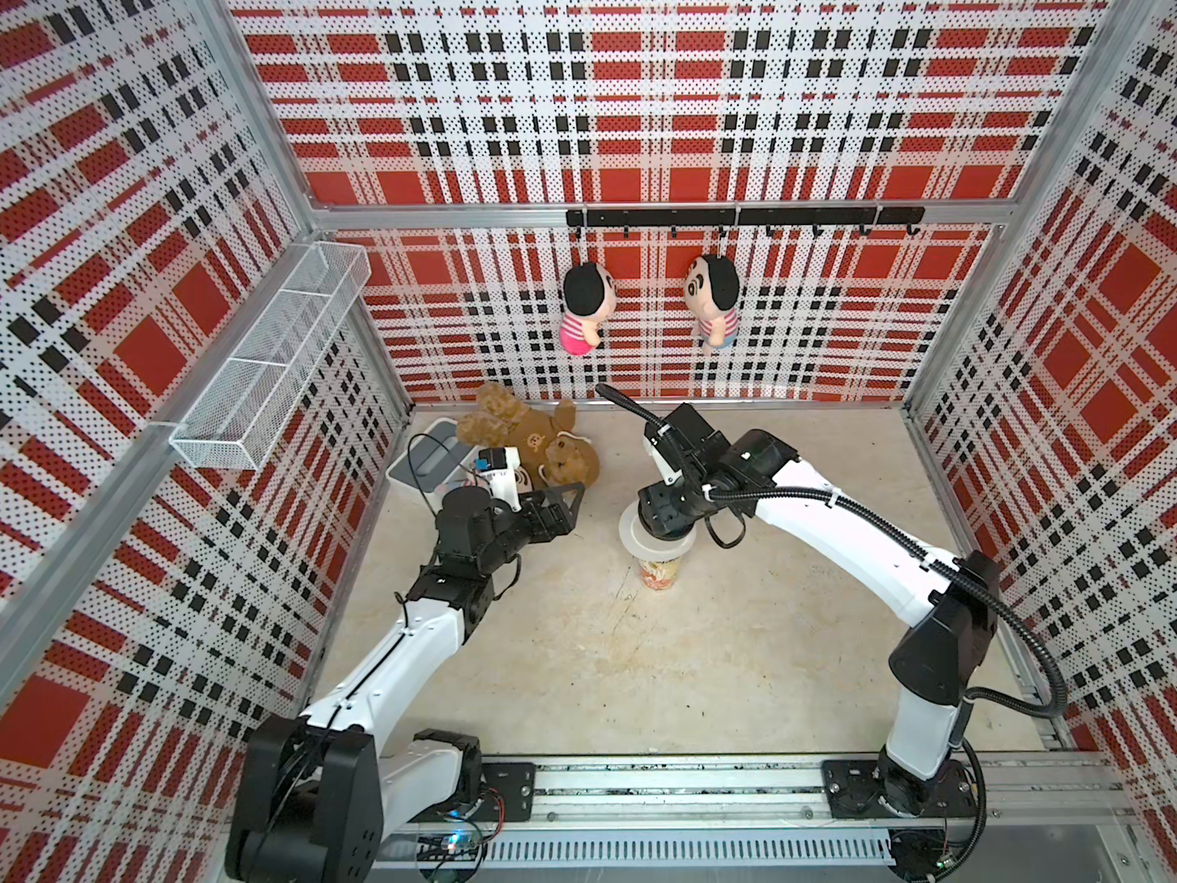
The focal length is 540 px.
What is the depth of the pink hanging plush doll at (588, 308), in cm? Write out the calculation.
Edges: (588, 260), (588, 355)
Real size ≈ 16.7 cm
Size in pixels = 355 − 260 = 95 px
Distance from the camera = focal length × real size ÷ size in pixels = 540 × 16.7 ÷ 95 = 94.9 cm
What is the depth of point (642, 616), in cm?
92.2
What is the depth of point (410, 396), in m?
1.265
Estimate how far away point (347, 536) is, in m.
1.056
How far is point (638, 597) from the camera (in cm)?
94.4
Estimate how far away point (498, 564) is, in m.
0.701
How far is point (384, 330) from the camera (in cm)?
111.7
